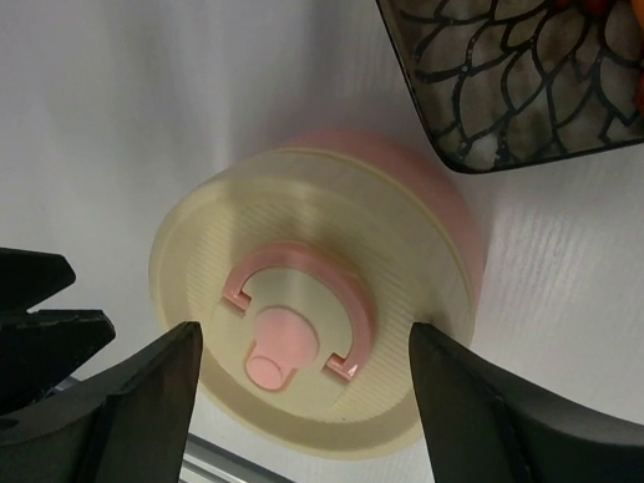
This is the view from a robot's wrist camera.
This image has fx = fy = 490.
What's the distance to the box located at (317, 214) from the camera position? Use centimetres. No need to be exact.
~15 cm
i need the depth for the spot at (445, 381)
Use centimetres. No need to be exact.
~11 cm
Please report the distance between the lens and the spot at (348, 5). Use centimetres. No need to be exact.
~18 cm
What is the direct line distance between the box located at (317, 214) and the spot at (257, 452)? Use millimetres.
~236 mm
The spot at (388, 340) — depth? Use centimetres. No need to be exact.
~15 cm
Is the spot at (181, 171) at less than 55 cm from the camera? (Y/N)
Y
